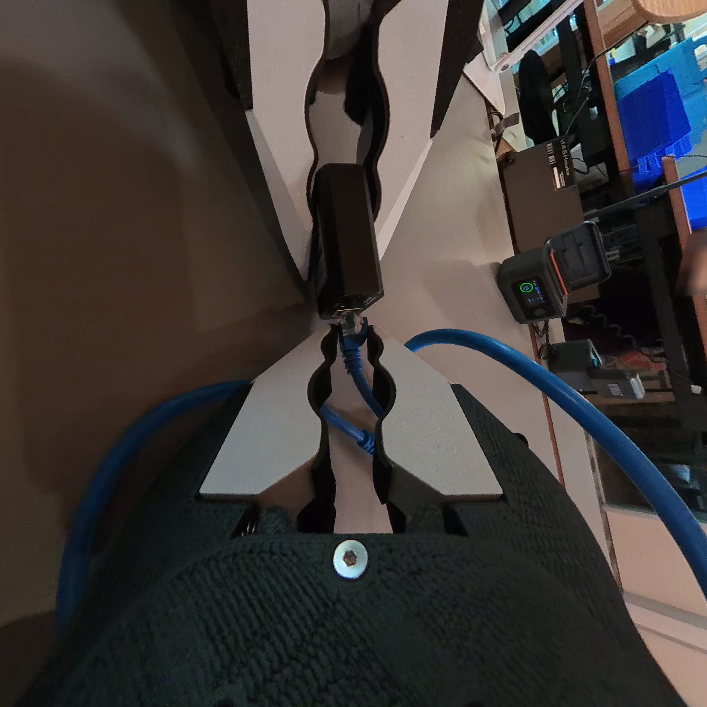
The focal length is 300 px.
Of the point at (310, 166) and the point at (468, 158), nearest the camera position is the point at (310, 166).
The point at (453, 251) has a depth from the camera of 27.9 cm.
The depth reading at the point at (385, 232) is 13.4 cm.
